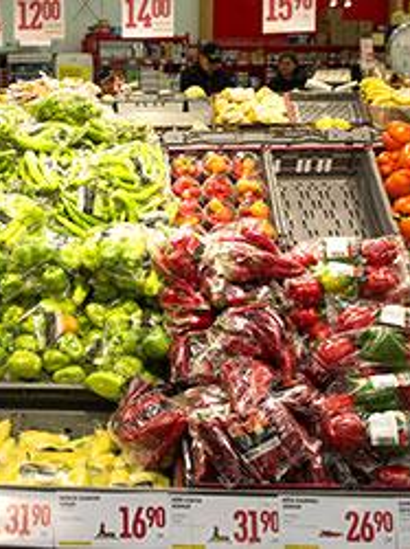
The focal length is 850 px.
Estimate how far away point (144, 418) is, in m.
2.066
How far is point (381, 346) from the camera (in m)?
2.061
